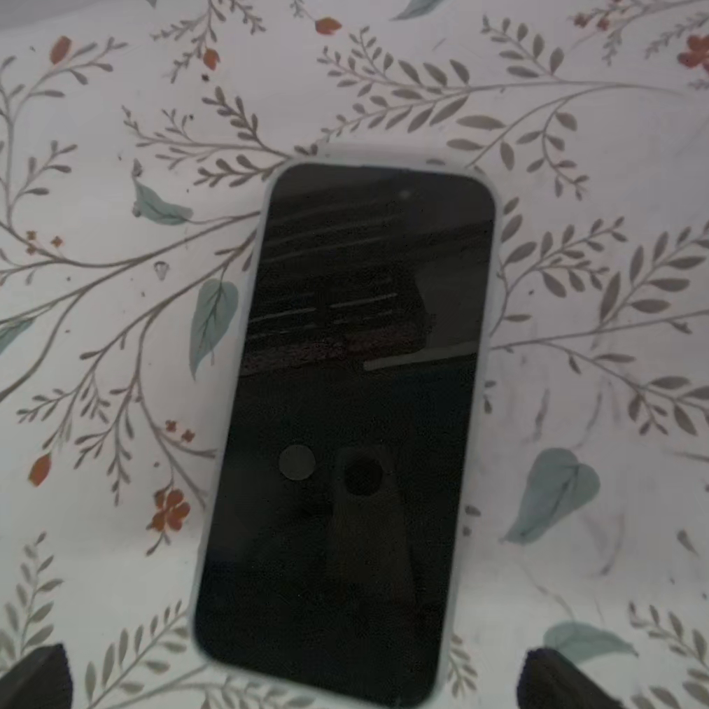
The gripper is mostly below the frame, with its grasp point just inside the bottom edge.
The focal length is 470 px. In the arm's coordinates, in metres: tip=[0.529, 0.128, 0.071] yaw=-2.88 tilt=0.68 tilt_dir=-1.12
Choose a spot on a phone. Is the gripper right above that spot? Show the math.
Phone: at (323, 596)
Where the gripper would land: (314, 627)
Gap right in the picture ~ 0.003 m
Gap up in the picture ~ 0.007 m
Picture right, in the arm's axes = (cos(yaw), sin(yaw)) = (cos(-2.88), sin(-2.88)) = (-0.966, -0.259)
Picture up, in the arm's axes = (-sin(yaw), cos(yaw)) = (0.259, -0.966)
Move = gap right * picture right + gap up * picture up = 0.003 * (-0.966, -0.259) + 0.007 * (0.259, -0.966) = (-0.001, -0.008) m
New position = tip + move = (0.529, 0.128) + (-0.001, -0.008) = (0.528, 0.120) m
Distance to move = sqrt((-0.001)**2 + (-0.008)**2) = 0.008 m
Lined up (within 0.02 m)? 0.008 < 0.02, so yes
